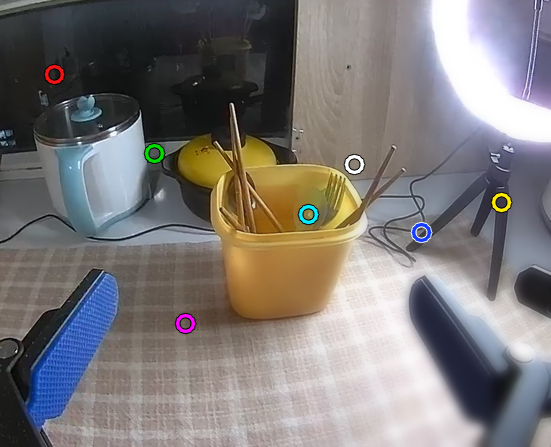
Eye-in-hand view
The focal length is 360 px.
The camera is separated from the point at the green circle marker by 63.8 cm.
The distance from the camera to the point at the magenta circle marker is 38.6 cm.
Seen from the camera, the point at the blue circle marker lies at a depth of 53.9 cm.
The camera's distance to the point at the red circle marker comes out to 51.6 cm.
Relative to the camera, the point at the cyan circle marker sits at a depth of 40.7 cm.
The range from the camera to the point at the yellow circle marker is 39.1 cm.
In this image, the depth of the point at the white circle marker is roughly 62.8 cm.
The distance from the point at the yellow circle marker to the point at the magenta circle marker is 41.1 cm.
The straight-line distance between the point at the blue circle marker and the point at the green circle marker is 49.5 cm.
